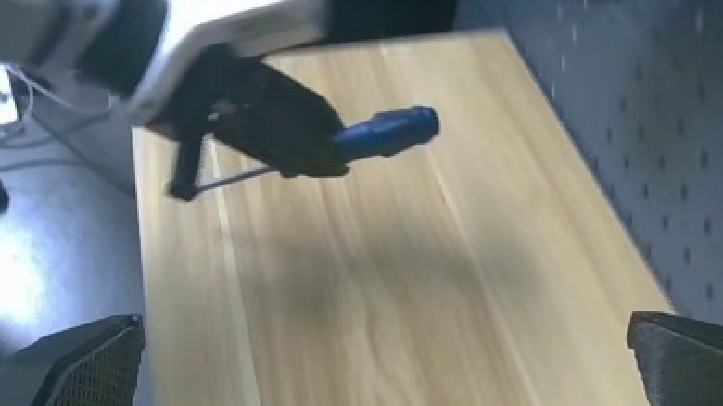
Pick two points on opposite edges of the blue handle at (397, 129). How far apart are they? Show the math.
True span: about 4.9 cm
Edges: (339, 149), (435, 117)
Apparent span = sqrt((435 - 339)^2 + (149 - 117)^2) = 101 px
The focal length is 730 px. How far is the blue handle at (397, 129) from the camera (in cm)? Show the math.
Depth = focal length * true span / apparent span = 730 * 4.9 / 101 = 35.4 cm
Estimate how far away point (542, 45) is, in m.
0.53
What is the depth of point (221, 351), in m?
0.39
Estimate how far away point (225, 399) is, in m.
0.37
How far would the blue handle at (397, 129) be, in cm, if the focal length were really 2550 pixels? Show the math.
Depth = focal length * true span / apparent span = 2550 * 4.9 / 101 = 123.7 cm
